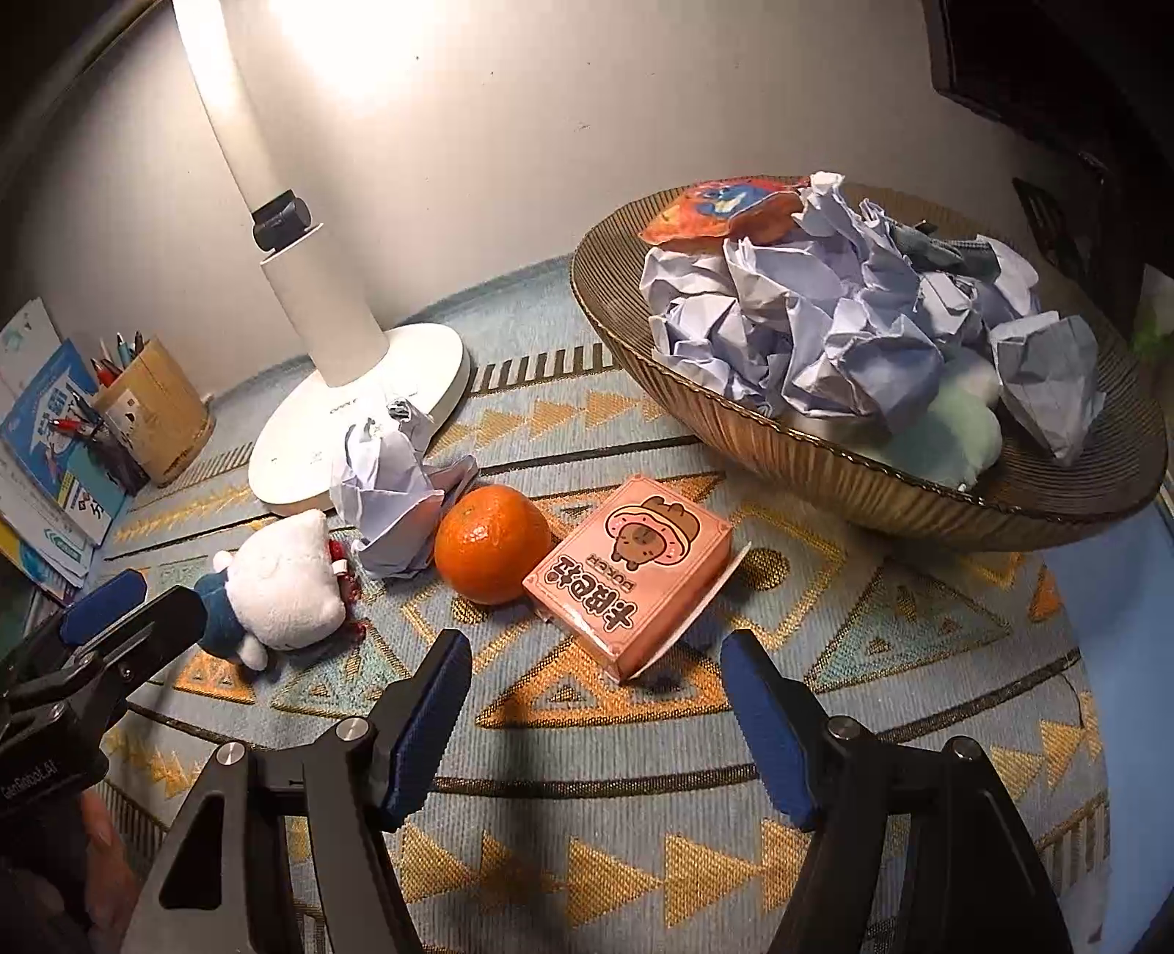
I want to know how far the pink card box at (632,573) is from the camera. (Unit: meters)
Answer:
0.130
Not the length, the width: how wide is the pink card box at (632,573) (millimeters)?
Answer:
55
